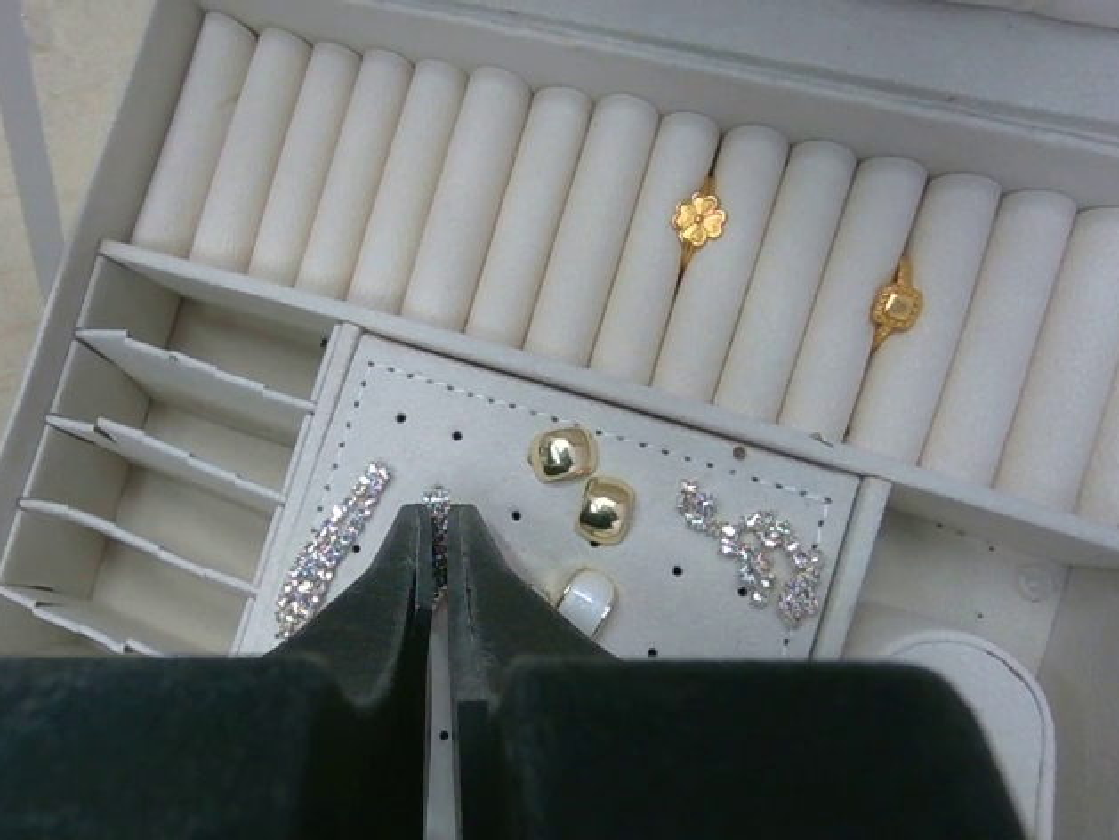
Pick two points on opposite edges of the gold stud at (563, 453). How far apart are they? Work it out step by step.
True size ~ 1.3 cm
Edge pixels: (529, 459), (595, 448)
Size in the image = sqrt((595 - 529)**2 + (459 - 448)**2) = 67 px
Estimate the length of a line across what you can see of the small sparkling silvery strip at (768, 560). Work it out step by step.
True size ~ 3.2 cm
Edge pixels: (682, 485), (820, 606)
Size in the image = sqrt((820 - 682)**2 + (606 - 485)**2) = 184 px
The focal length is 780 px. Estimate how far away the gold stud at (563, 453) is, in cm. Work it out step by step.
Distance = focal length * true size / size in the image = 780 * 1.3 / 67 = 15.1 cm
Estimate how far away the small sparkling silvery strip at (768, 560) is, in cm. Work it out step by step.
Distance = focal length * true size / size in the image = 780 * 3.2 / 184 = 13.6 cm
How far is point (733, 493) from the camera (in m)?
0.146
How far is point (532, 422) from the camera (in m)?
0.155
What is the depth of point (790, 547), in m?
0.142
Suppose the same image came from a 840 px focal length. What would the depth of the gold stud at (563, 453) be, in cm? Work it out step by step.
Distance = focal length * true size / size in the image = 840 * 1.3 / 67 = 16.3 cm
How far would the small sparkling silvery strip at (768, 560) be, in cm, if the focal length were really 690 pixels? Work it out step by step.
Distance = focal length * true size / size in the image = 690 * 3.2 / 184 = 12.0 cm
